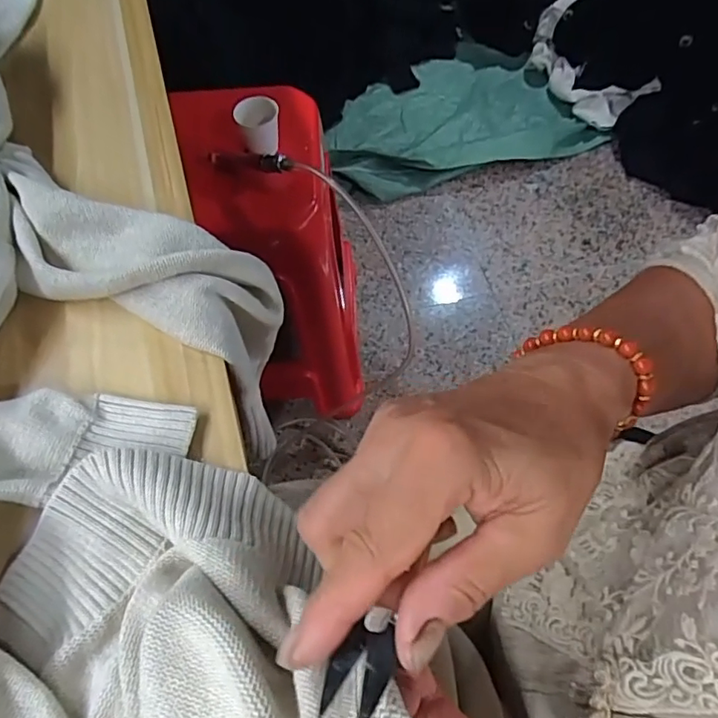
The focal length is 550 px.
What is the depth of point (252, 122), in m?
0.75
